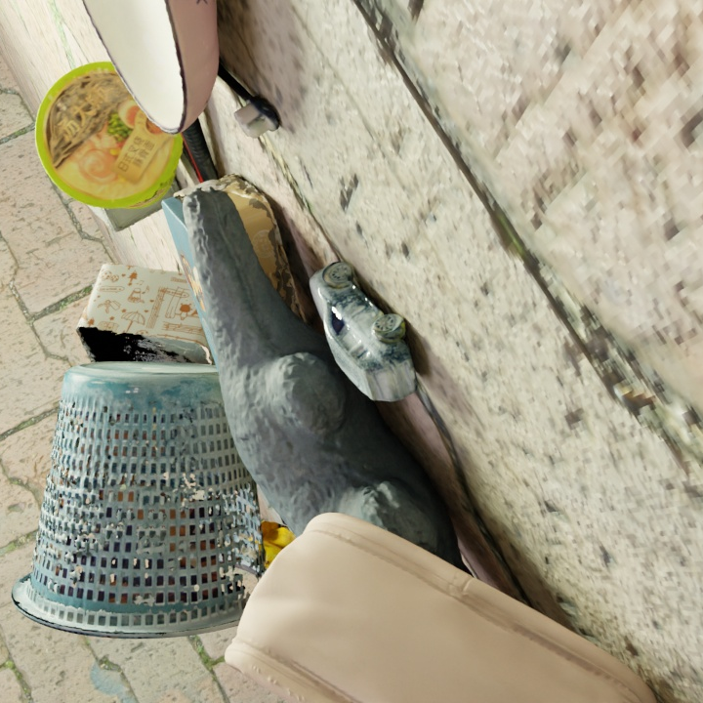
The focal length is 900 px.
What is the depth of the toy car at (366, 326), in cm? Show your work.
Opposite edges: (343, 262), (389, 401)
True size ≈ 7.7 cm
Size in the image = √((389 - 343)² + (401 - 262)²) = 146 px
Distance from the camera = focal length · true size / size in the image = 900 · 7.7 / 146 = 47.5 cm
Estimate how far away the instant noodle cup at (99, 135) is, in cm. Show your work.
Opposite edges: (49, 89), (157, 202)
True size ≈ 12.9 cm
Size in the image = √((157 - 49)² + (202 - 89)²) = 156 px
Distance from the camera = focal length · true size / size in the image = 900 · 12.9 / 156 = 74.4 cm
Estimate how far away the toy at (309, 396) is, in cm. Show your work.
Opposite edges: (194, 190), (465, 570)
True size ≈ 28.1 cm
Size in the image = √((465 - 194)² + (570 - 190)²) = 467 px
Distance from the camera = focal length · true size / size in the image = 900 · 28.1 / 467 = 54.2 cm
